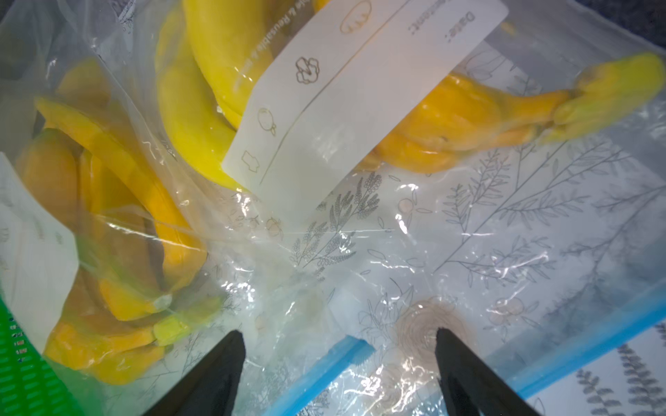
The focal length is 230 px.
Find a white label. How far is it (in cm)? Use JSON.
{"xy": [373, 52], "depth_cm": 9.9}
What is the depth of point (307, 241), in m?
0.171
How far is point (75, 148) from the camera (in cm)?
15.9
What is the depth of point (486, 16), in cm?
9.1
